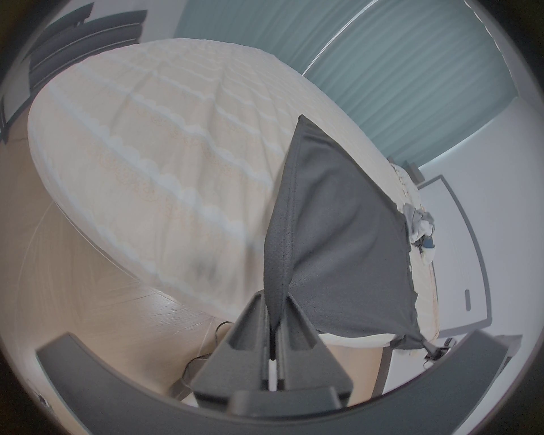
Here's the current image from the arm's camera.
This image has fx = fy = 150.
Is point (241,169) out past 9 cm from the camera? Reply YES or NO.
YES
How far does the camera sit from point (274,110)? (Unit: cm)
27.8 cm
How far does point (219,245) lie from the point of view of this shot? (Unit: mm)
124 mm
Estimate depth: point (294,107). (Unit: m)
0.350 m
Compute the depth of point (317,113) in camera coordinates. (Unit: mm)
437 mm
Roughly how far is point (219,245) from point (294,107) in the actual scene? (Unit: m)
0.418 m
